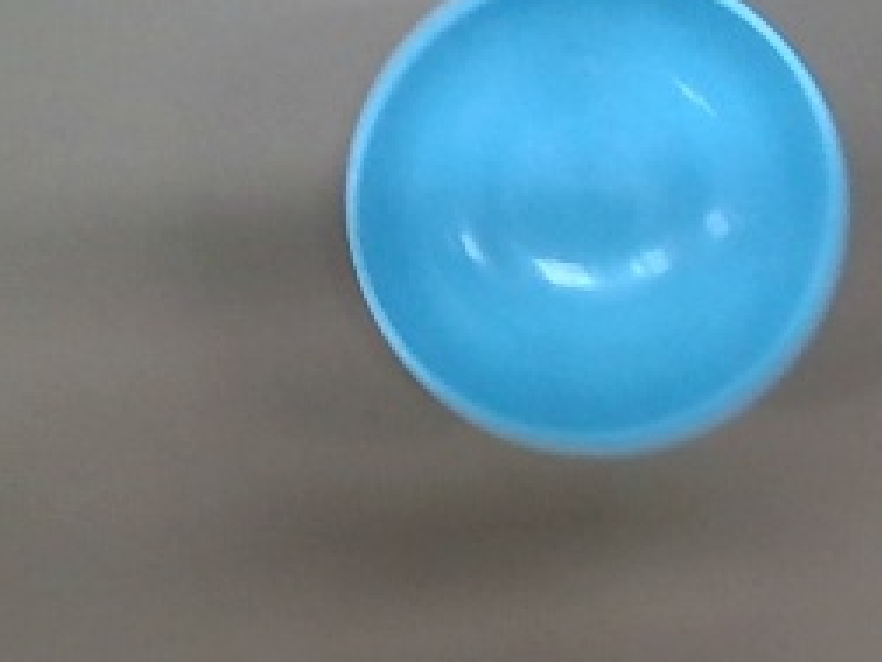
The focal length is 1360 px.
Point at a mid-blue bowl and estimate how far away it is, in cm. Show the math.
Position in the image: (593, 197)
Edges: (344, 206), (848, 206)
Size in the image = 848 - 344 = 504 px
Real size ~ 13.6 cm
Distance from the camera = focal length * real size / size in the image = 1360 * 13.6 / 504 = 36.7 cm
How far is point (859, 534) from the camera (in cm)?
46.2
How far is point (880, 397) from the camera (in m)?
0.447
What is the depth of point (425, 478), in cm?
44.7
